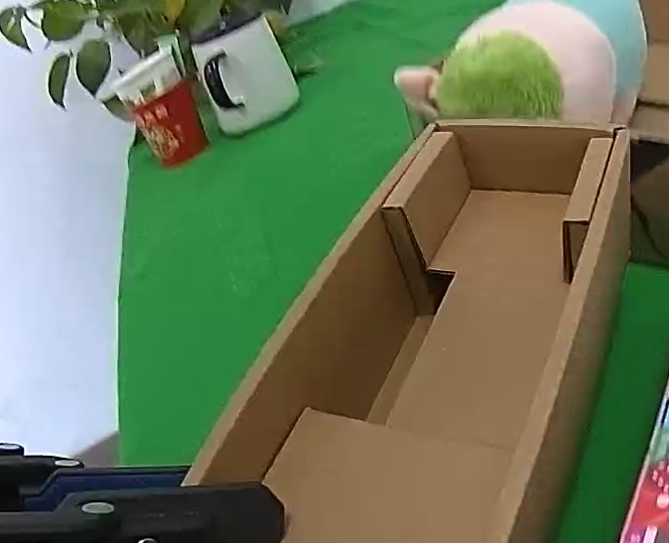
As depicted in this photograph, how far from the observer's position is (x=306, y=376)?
0.185m

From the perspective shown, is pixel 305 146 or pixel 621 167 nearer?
pixel 621 167

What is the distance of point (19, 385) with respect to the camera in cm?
119.6

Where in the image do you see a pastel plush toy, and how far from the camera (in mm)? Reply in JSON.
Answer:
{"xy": [544, 42], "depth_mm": 265}

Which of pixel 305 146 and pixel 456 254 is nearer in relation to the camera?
pixel 456 254

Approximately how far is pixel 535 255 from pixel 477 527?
111 millimetres

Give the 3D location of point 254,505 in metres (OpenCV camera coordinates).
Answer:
(-0.021, 0.056, 0.141)

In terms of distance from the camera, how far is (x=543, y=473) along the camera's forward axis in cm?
12.5

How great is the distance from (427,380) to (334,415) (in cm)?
3.4

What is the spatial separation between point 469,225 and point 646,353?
8.6cm

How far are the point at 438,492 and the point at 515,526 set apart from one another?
1.39 inches

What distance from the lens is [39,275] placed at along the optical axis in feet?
3.609

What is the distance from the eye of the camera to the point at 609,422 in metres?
0.195

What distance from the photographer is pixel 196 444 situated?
27.5cm

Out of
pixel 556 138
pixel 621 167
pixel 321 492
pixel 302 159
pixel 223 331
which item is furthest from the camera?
pixel 302 159

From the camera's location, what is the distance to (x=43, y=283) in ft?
3.643

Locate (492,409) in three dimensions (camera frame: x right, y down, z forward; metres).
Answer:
(0.046, 0.040, 0.170)

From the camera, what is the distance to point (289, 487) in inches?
6.32
